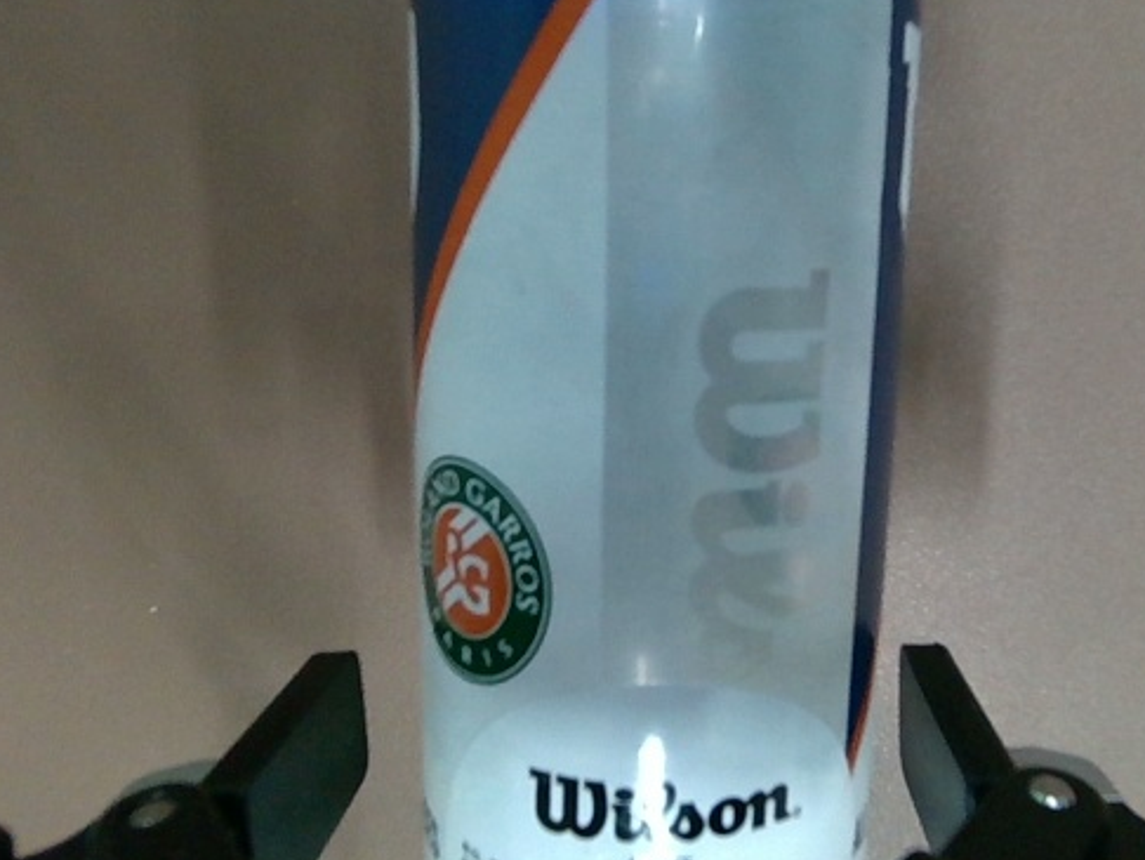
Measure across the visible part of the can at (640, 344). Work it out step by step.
Real size ≈ 6.6 cm
Edge pixels: (415, 344), (896, 344)
Size in the image = 896 - 415 = 481 px
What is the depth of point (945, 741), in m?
0.123
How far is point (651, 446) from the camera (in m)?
0.111
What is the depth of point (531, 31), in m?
0.106
